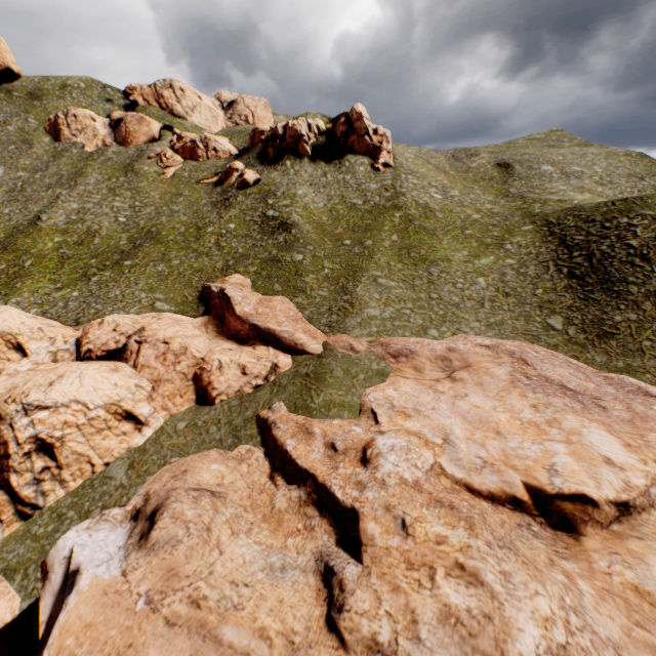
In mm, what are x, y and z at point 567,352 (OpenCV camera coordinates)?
(18812, 1893, 25781)

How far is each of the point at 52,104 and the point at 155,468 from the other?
101 metres

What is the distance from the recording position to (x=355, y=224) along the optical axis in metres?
44.0

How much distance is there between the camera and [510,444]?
1814 cm

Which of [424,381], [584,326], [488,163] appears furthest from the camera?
[488,163]

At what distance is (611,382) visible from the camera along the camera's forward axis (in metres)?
21.8

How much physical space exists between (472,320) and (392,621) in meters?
23.7

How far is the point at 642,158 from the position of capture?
57719mm

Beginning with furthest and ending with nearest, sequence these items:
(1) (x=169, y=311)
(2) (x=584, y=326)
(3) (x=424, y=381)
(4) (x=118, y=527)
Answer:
1. (1) (x=169, y=311)
2. (2) (x=584, y=326)
3. (3) (x=424, y=381)
4. (4) (x=118, y=527)

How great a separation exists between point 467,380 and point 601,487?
9.13 m

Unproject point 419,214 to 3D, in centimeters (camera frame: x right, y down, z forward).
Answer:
(1228, -1516, 4391)

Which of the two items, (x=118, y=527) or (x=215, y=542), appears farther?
(x=118, y=527)

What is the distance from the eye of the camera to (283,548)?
15109 mm

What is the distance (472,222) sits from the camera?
42.2 m

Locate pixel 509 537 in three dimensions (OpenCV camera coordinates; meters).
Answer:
(7.80, 8.98, 14.05)

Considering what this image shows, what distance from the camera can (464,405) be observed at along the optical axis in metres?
21.1

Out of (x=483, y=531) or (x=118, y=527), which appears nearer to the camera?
(x=483, y=531)

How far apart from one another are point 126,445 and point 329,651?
20.3m

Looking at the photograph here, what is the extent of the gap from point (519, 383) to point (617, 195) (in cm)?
4830

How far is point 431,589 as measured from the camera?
11.6 m

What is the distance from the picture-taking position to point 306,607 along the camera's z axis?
12.2m

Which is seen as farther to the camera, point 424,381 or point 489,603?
point 424,381

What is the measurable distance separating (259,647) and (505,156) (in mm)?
78914
